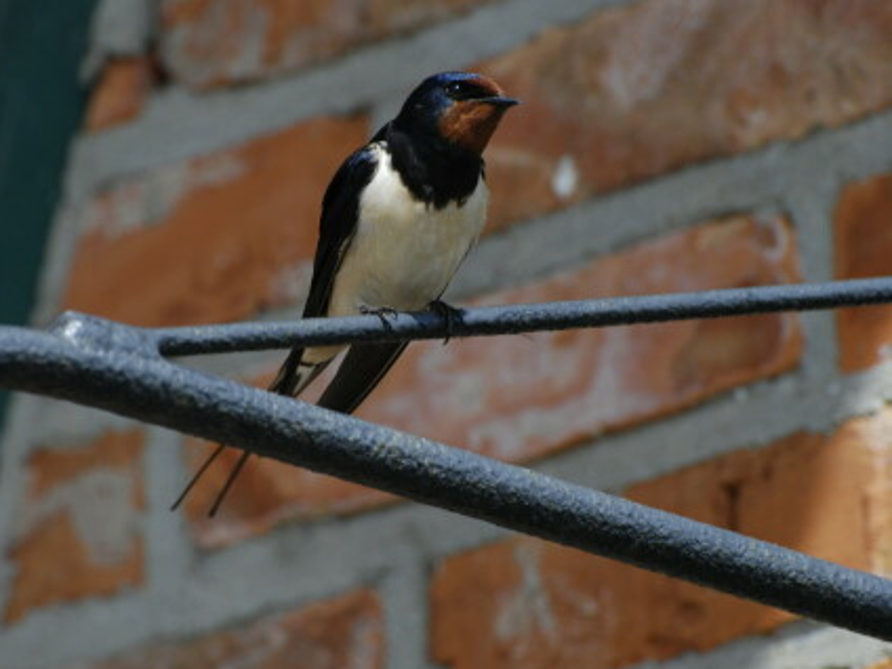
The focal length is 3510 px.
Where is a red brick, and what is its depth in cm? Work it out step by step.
Position in the image: (550, 373)
Edge pixels: (192, 520), (794, 272)
Span in pixels = sqrt((794 - 192)**2 + (520 - 272)**2) = 651 px
Actual span ~ 19.7 cm
Depth = focal length * actual span / span in pixels = 3510 * 19.7 / 651 = 106.2 cm
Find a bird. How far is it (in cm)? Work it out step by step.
Position in the image: (392, 236)
Edge pixels: (211, 514), (480, 76)
Span in pixels = sqrt((480 - 211)**2 + (514 - 76)**2) = 514 px
Actual span ~ 16.9 cm
Depth = focal length * actual span / span in pixels = 3510 * 16.9 / 514 = 115.4 cm
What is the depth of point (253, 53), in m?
1.198
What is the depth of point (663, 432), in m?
1.035
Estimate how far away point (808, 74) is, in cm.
106.9
